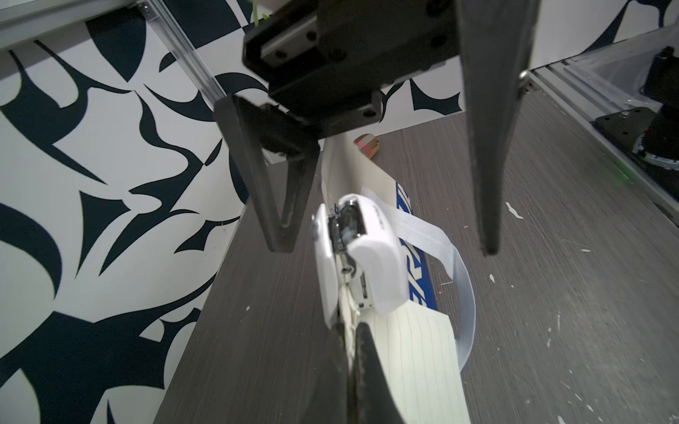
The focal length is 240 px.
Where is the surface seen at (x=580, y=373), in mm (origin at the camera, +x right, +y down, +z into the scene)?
(232, 158, 235)

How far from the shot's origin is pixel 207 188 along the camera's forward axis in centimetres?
54.4

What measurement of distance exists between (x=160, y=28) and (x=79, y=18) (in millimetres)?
168

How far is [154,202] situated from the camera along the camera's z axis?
431mm

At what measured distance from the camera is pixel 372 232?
8.2 centimetres

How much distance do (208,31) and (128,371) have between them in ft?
2.044

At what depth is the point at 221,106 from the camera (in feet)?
0.378

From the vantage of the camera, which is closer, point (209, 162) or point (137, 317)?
point (137, 317)

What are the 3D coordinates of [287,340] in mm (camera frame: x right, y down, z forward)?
(-88, 192, 355)

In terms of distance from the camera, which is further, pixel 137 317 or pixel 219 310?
pixel 219 310

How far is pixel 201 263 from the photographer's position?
492 mm

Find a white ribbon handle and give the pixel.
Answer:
[440,249]

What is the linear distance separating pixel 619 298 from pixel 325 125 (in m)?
0.363

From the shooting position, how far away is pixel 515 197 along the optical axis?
0.378m

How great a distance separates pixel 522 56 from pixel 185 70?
69.3 cm

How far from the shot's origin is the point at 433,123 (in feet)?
1.866

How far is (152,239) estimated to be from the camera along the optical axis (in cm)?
41.6

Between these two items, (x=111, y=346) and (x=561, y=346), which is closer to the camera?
(x=561, y=346)
